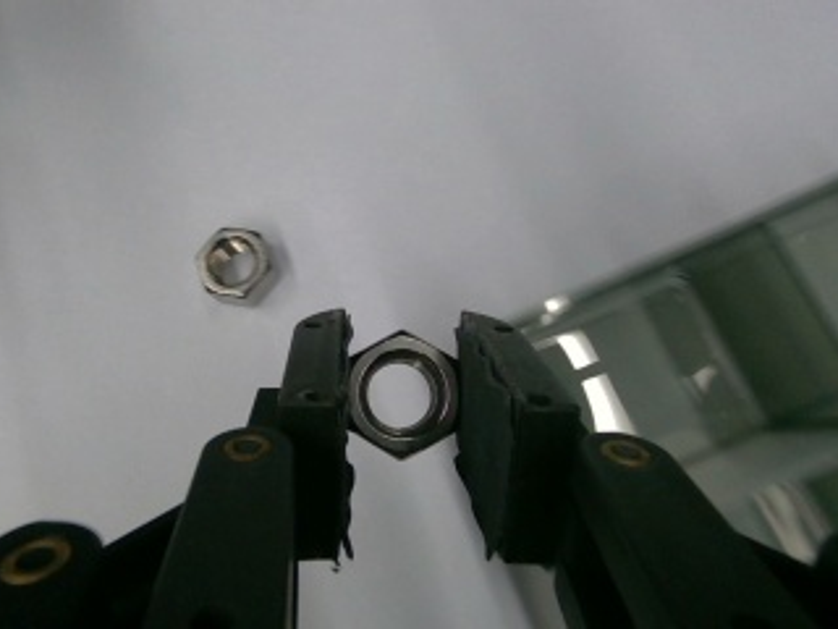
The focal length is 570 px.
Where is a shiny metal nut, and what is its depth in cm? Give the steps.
Pixel: (231, 286)
Edges: (197, 266), (271, 266)
Size in the image = 271 − 197 = 74 px
Physical size ≈ 2.2 cm
Depth = focal length × physical size / size in the image = 570 × 2.2 / 74 = 16.9 cm
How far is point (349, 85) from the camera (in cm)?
18.7
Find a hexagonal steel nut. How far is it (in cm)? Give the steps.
Pixel: (401, 349)
Edges: (403, 331), (403, 457)
Size in the image = 457 − 331 = 126 px
Physical size ≈ 2.2 cm
Depth = focal length × physical size / size in the image = 570 × 2.2 / 126 = 10.0 cm
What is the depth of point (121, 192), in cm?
18.8
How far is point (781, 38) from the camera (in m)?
0.173
